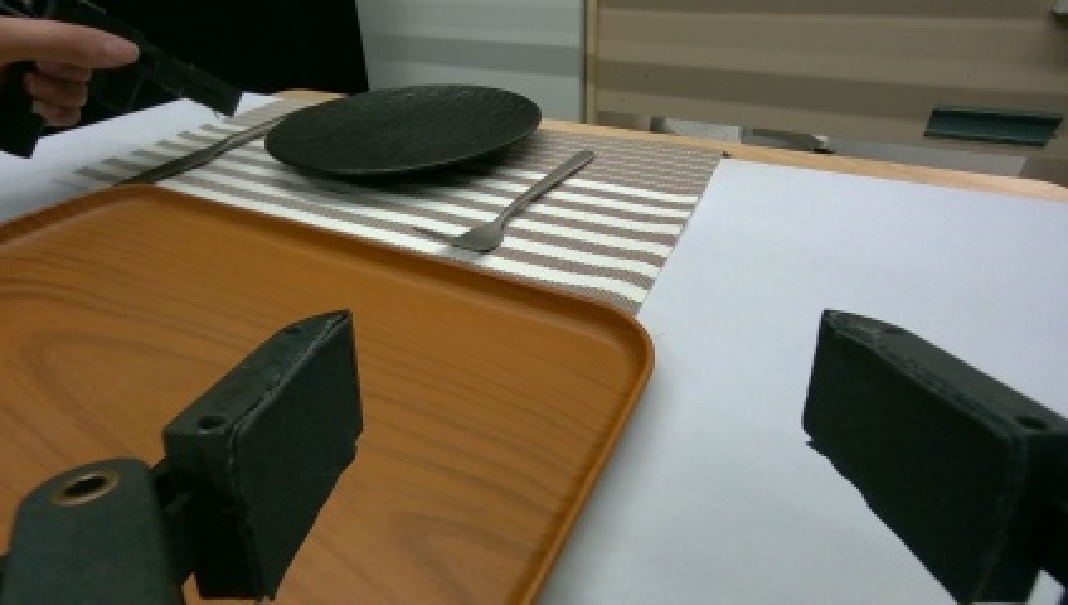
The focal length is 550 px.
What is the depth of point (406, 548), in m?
0.16
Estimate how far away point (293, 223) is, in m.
0.31
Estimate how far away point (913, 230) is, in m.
0.30
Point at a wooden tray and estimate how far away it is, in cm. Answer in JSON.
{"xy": [154, 278], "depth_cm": 28.4}
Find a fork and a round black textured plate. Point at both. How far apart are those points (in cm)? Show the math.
Fork: at (484, 238), depth ≈ 30.8 cm
Round black textured plate: at (394, 132), depth ≈ 44.6 cm
Gap across the image ≈ 13.4 cm
Depth gap = 44.6 - 30.8 = 13.8 cm
Distance = √(gap across the image² + depth gap²) = √(13.4² + 13.8²) = 19.2 cm
